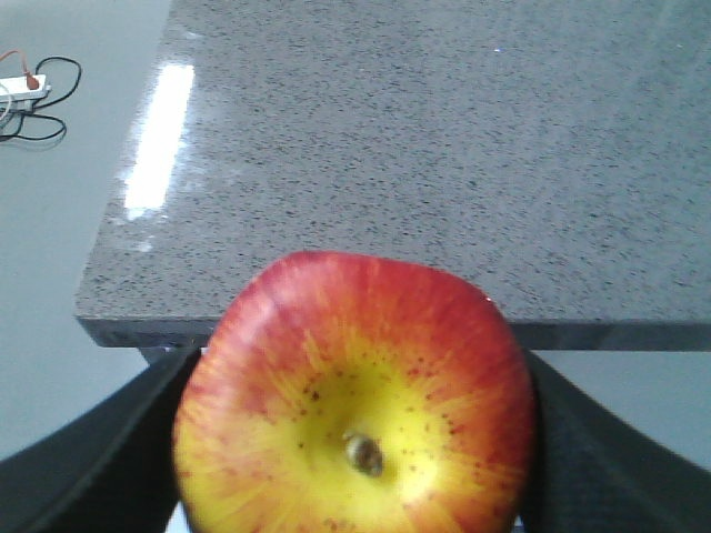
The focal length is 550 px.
Give me the range from the camera to pixel (496, 419).
92 millimetres

Distance of pixel (457, 48) from the lens?
502 millimetres

How much distance lies between pixel (429, 258) and pixel (12, 48), point to point?
2119 millimetres

As seen in the photo, which lies farther from the camera: pixel (429, 258) or pixel (12, 48)?
pixel (12, 48)

What's the depth of pixel (550, 348) in this frame?
360 millimetres

What's the 3D distance pixel (538, 315) to pixel (457, 48)?
280 millimetres

Where along the depth axis is pixel (679, 293), counting from the camera?
350 millimetres

